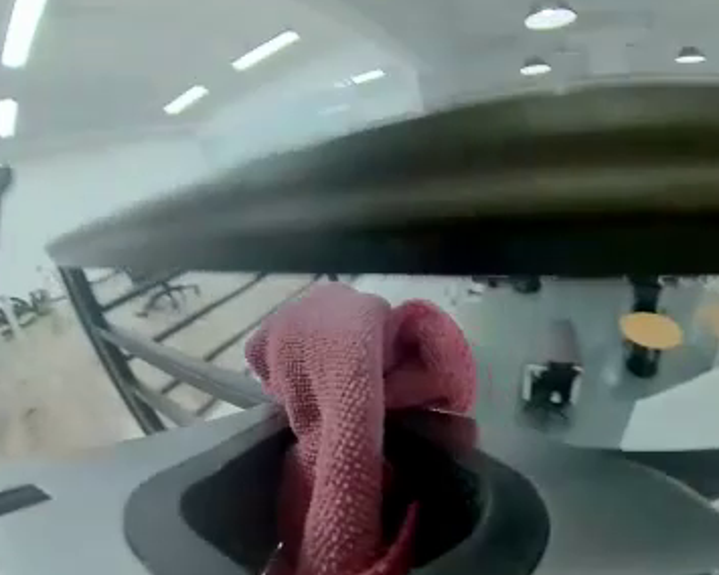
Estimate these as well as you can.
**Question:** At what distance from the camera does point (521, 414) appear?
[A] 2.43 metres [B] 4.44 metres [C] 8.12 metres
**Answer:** [B]

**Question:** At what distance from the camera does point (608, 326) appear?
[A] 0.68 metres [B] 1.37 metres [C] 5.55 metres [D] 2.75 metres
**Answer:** [C]

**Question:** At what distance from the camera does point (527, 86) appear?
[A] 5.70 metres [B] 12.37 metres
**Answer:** [A]

